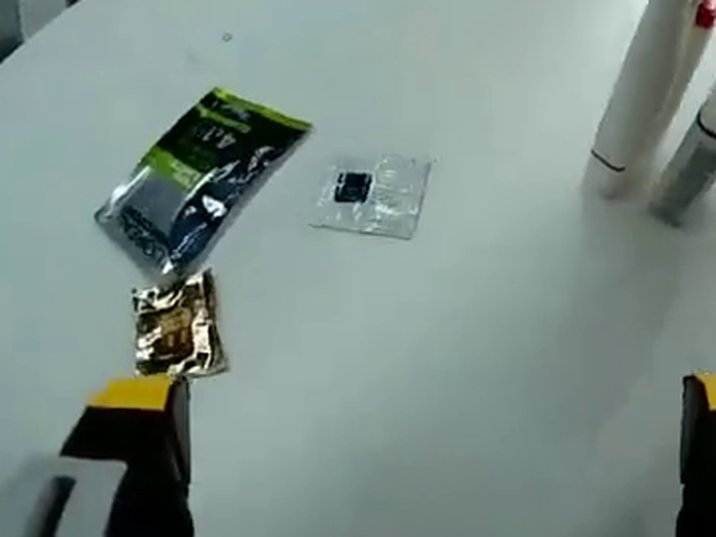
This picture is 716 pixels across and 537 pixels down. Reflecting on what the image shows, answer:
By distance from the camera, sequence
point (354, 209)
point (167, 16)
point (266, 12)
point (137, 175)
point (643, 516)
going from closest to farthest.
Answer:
point (643, 516)
point (354, 209)
point (137, 175)
point (266, 12)
point (167, 16)

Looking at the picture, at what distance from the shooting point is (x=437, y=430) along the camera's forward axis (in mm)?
194

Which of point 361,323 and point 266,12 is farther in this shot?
point 266,12

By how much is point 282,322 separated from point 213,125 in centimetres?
18.2

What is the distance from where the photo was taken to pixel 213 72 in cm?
35.7

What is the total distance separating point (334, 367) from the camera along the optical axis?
217mm

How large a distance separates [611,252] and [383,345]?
0.144 meters

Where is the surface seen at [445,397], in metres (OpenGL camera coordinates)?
(0.041, -0.066, -0.201)

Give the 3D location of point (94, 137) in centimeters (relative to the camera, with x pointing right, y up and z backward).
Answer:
(-27.2, 11.3, -34.6)

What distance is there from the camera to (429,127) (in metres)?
0.282

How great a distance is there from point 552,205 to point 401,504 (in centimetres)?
19.4

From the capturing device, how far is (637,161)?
0.654 ft

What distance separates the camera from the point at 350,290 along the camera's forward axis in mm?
236

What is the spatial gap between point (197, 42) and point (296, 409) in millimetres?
393

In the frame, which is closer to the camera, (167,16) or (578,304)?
(578,304)

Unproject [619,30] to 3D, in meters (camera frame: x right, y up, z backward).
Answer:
(0.263, 0.238, -0.313)

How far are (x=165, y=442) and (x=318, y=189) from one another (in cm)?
21.2

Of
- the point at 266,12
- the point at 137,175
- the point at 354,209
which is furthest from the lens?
the point at 266,12

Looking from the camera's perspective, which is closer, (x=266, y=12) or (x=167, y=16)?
(x=266, y=12)

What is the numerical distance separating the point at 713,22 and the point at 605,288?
0.167 meters

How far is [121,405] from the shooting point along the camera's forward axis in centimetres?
8.8

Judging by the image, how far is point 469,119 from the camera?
0.918ft

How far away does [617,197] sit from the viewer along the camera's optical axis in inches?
9.10
